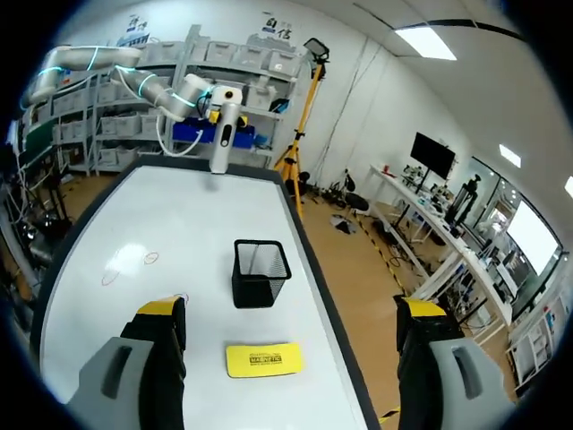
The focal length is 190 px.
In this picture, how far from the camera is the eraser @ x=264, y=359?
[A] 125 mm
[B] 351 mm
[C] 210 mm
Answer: [C]
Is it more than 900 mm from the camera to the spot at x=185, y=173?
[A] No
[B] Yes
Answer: [A]
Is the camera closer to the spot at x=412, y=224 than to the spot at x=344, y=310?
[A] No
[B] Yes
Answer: [A]
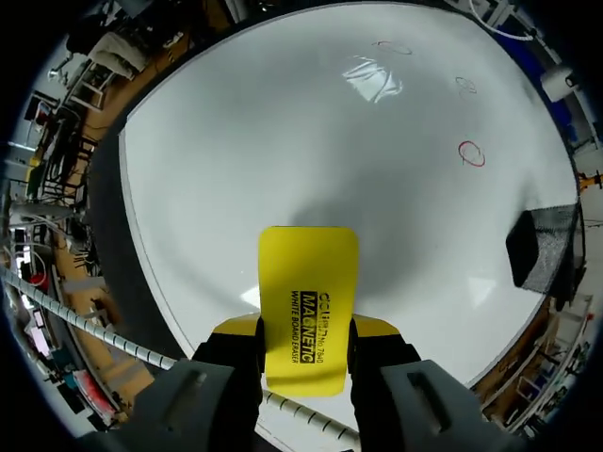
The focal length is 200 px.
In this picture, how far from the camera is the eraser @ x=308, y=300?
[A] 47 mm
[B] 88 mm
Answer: [B]
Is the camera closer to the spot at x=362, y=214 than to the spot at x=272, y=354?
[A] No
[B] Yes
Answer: [A]
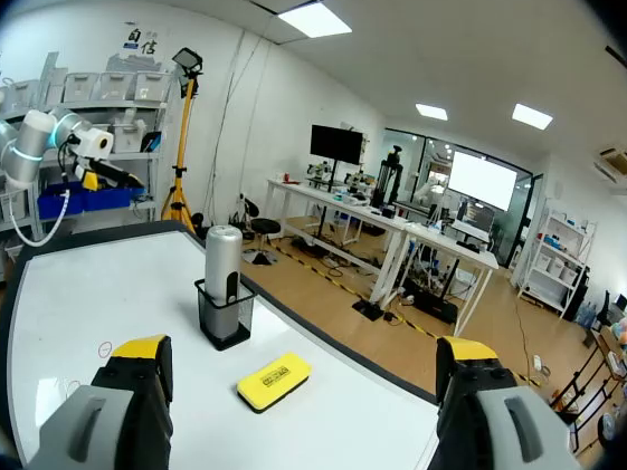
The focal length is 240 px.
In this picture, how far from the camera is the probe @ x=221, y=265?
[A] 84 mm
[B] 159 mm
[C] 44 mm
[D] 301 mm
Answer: [D]
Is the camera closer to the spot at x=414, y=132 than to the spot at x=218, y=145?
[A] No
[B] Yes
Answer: [A]
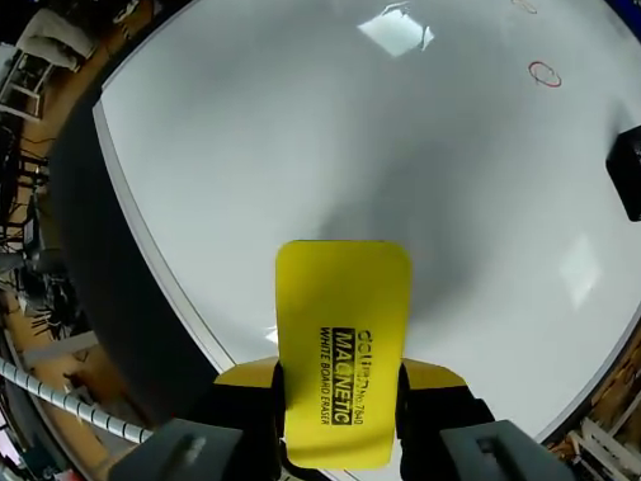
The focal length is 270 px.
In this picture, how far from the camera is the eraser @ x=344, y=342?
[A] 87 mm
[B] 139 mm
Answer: [A]
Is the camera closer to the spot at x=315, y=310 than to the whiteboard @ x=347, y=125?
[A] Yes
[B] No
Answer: [A]
